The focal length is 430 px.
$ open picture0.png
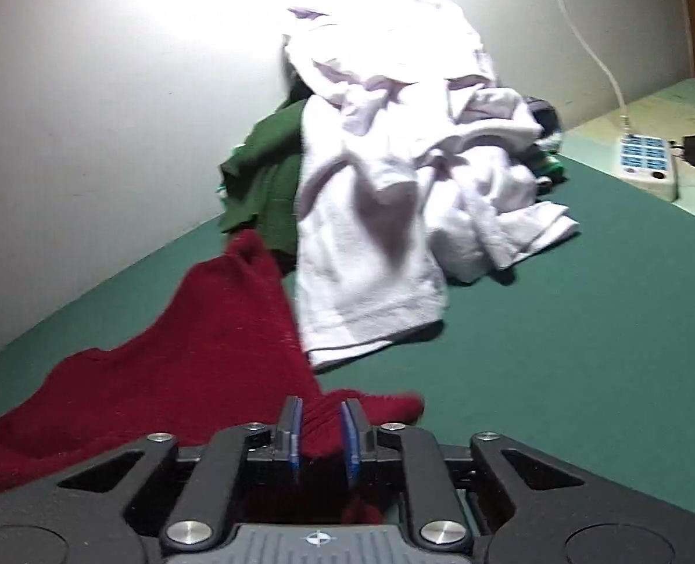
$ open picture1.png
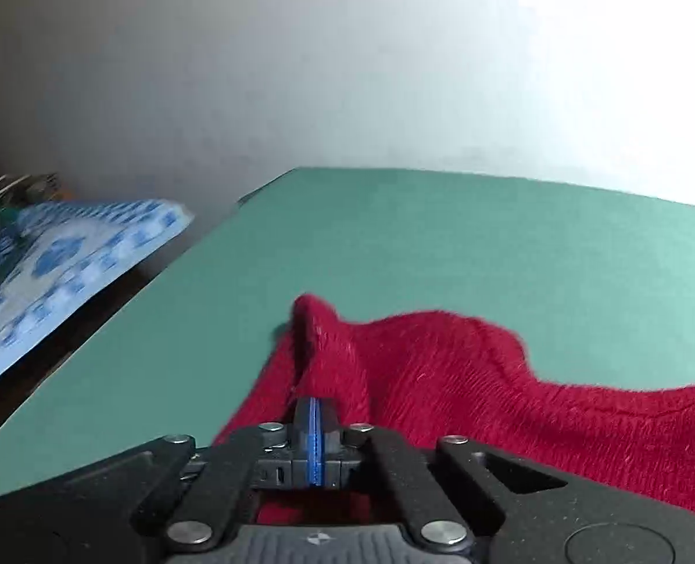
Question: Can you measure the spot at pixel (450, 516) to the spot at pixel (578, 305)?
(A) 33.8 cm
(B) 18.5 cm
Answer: B

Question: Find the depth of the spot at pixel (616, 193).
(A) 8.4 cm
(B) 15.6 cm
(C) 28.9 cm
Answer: C

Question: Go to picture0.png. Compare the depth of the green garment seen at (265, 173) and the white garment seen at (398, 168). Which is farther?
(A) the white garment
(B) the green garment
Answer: B

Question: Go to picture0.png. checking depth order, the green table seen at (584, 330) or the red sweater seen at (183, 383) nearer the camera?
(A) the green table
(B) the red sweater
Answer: A

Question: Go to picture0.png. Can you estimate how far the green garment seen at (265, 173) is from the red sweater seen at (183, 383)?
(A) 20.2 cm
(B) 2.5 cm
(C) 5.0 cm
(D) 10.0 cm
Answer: A

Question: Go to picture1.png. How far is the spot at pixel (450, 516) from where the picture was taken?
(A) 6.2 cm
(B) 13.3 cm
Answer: A

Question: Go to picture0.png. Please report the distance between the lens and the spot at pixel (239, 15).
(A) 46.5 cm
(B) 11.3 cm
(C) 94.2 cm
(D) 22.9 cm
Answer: A

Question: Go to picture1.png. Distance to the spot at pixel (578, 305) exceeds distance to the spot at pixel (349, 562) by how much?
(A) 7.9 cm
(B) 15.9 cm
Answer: B

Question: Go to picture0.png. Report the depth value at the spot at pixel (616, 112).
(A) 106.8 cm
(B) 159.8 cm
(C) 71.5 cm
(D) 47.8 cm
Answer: C

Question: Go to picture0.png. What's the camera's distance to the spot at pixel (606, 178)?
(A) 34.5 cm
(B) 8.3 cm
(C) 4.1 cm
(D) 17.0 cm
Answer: A

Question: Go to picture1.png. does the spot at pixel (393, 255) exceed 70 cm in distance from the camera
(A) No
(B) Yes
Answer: A

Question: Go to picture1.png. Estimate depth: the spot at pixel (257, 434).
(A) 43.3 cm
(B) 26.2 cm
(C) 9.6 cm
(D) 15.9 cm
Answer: C

